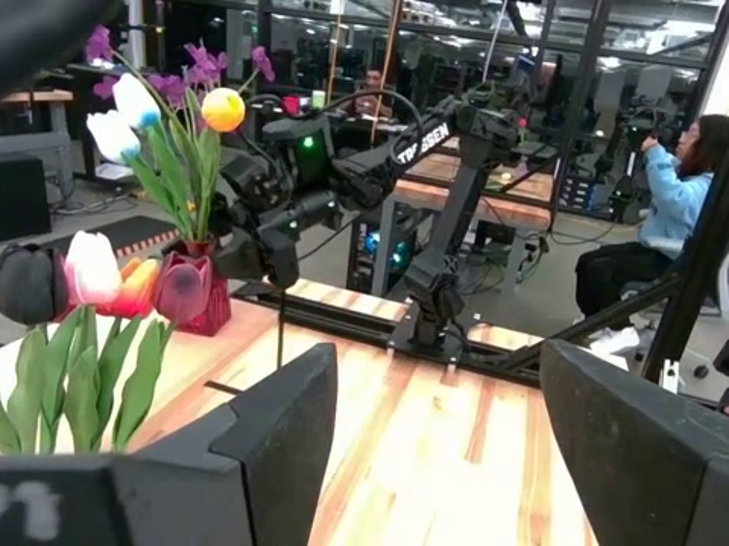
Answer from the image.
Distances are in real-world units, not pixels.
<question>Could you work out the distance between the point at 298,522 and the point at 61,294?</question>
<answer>27.9cm</answer>
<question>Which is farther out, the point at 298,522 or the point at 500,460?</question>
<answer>the point at 500,460</answer>
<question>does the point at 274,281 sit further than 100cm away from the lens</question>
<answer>no</answer>
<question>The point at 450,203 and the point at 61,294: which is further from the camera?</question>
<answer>the point at 450,203</answer>
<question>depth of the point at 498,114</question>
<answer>70.1cm</answer>
